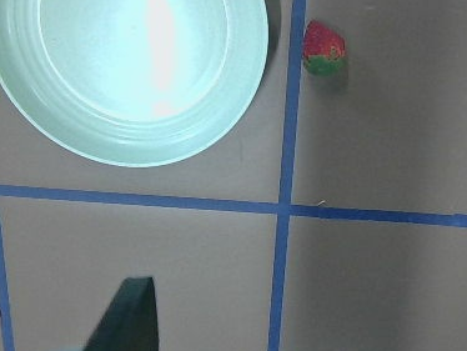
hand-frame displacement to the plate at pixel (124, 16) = left 134 millimetres, up 75 millimetres, forward 272 millimetres
